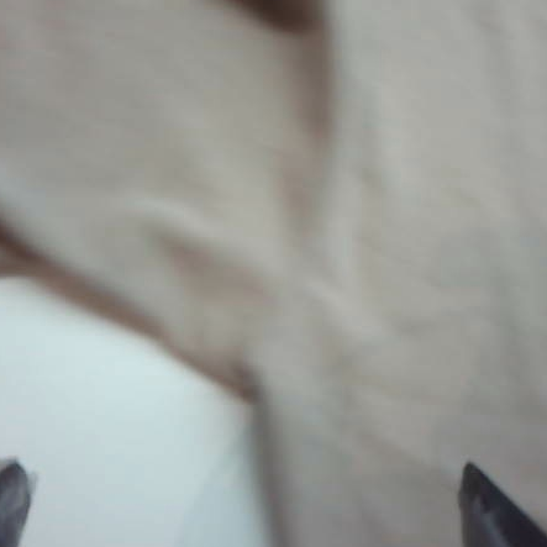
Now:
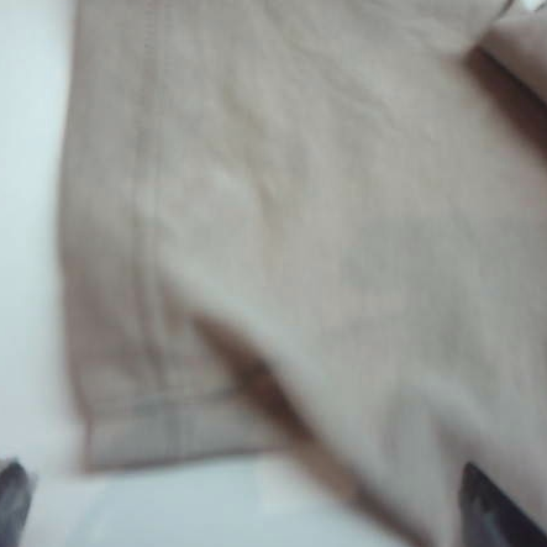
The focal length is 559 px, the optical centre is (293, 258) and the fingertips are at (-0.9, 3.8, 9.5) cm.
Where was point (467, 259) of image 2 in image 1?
[195, 117]
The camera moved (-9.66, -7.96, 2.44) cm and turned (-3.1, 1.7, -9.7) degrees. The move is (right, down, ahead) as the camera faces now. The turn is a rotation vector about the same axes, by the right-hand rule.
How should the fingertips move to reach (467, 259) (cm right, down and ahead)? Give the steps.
Match in image 1: (195, 117)
Lens distortion: small
Without the rotation = (195, 117) rotated by (3.1, -1.7, 9.7) degrees = (205, 67)
Disparity in x = 205 − 467 = -262 px
Pixels from centre = 205 − 293 = -88 px
Depth = (focal length × move right − pixels from centre × move ahead) ÷ disparity = (559 × (-9.66) − (-88) × 2.44) ÷ (-262) = (-5399.94 − (-214.72)) ÷ (-262) = -5185.22 ÷ (-262) = 19.8 cm
Right of the camera = (x − centre x) × depth ÷ focal length = (467 − 293) × 19.8 ÷ 559 = 6.2 cm
Down from the camera = (y − centre y) × depth ÷ focal length = (259 − 258) × 19.8 ÷ 559 = 0.0 cm
From the fingertips = (right, down, depth) − fingertips = (6.2, 0.0, 19.8) − (-0.9, 3.8, 9.5) = (7.1, -3.8, 10.3) cm
Would closing now pinch that exact spot? no
